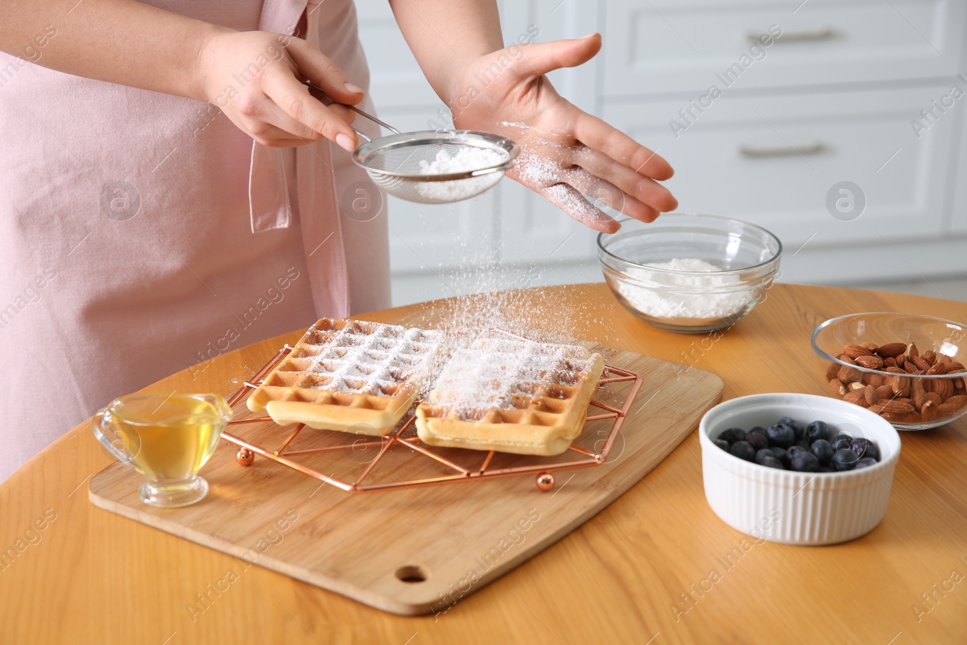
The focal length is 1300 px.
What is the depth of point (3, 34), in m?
0.740
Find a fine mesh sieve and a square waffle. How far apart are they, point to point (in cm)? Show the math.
Fine mesh sieve: at (425, 146), depth ≈ 79.8 cm
Square waffle: at (350, 376), depth ≈ 73.1 cm
Offset in the image plane ≈ 14.4 cm
Depth offset = 79.8 − 73.1 = 6.7 cm
Total distance = √(offset in the image plane² + depth offset²) = √(14.4² + 6.7²) = 15.9 cm
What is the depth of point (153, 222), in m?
0.831
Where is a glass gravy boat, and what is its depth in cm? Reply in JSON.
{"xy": [164, 441], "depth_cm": 64.3}
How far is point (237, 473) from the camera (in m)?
0.673
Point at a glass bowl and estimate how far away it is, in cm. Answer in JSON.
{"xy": [692, 285], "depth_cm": 81.7}
